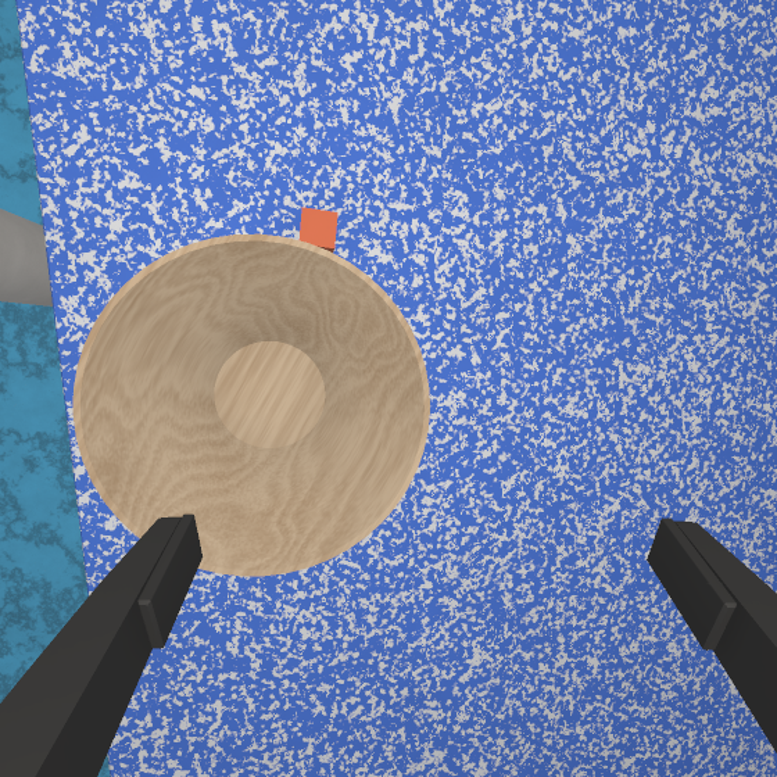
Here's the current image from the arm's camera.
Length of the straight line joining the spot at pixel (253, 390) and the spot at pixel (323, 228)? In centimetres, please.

16

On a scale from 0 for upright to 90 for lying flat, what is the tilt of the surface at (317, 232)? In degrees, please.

90

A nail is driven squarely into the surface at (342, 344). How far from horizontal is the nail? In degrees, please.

38

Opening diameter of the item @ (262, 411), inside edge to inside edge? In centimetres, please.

25

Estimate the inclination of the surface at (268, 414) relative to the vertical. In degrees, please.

90

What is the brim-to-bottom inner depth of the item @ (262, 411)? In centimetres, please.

10

